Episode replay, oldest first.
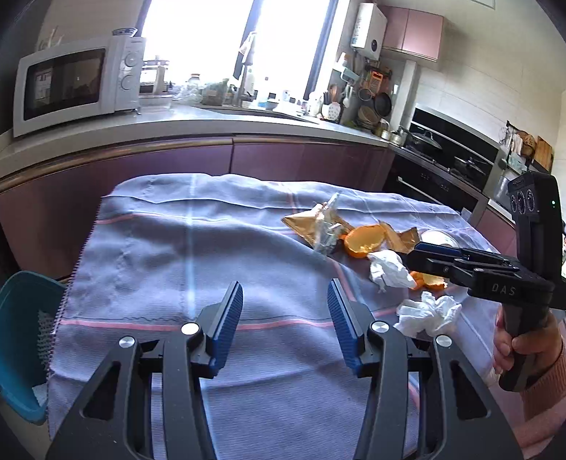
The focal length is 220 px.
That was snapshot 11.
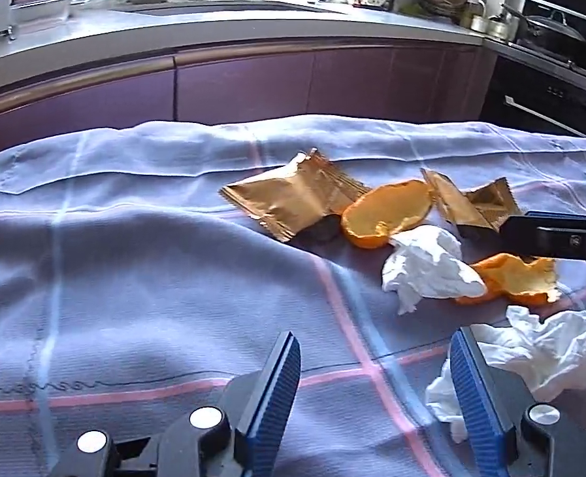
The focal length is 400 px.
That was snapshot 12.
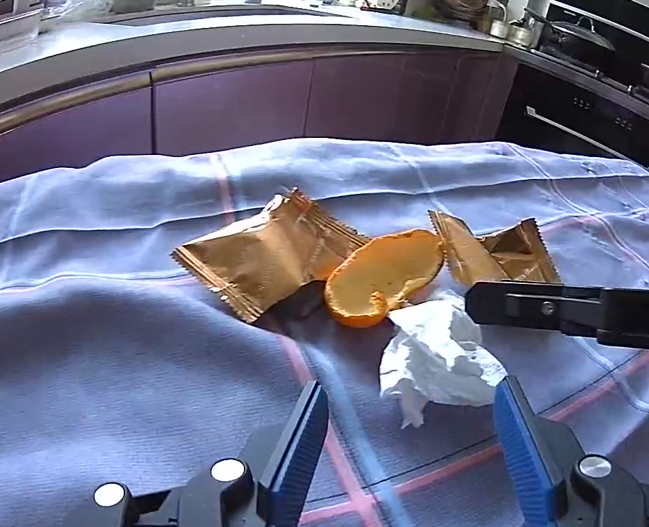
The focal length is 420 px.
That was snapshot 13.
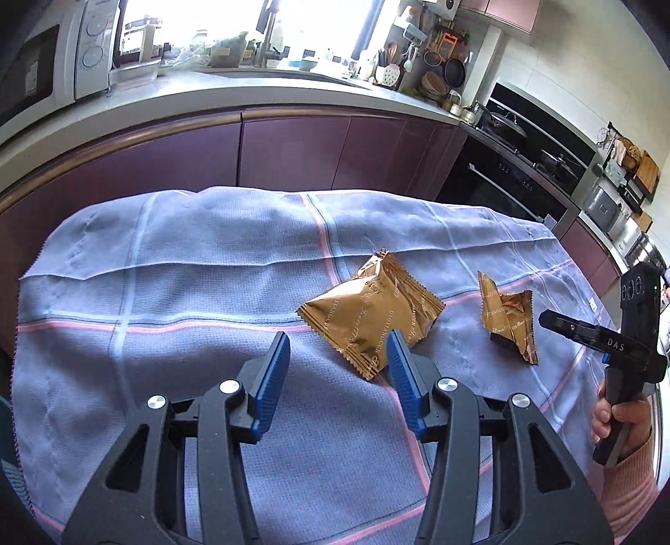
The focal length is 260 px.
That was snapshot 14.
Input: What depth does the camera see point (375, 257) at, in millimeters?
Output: Roughly 204 mm.
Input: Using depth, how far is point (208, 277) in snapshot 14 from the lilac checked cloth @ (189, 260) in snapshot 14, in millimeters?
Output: Roughly 21 mm.
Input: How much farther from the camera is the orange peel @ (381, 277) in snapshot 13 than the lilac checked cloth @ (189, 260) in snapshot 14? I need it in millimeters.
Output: 61 mm.
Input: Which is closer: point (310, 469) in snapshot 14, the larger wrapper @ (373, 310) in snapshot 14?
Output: Point (310, 469) in snapshot 14.
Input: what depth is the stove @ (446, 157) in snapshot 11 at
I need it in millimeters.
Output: Roughly 1440 mm.
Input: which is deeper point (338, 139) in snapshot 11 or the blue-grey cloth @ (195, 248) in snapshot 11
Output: Point (338, 139) in snapshot 11.
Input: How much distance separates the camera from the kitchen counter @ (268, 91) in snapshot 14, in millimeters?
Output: Roughly 396 mm.
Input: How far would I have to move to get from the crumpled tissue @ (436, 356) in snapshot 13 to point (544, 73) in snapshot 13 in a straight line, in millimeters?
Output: Roughly 1598 mm.
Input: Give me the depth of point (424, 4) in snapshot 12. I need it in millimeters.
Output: Roughly 1811 mm.
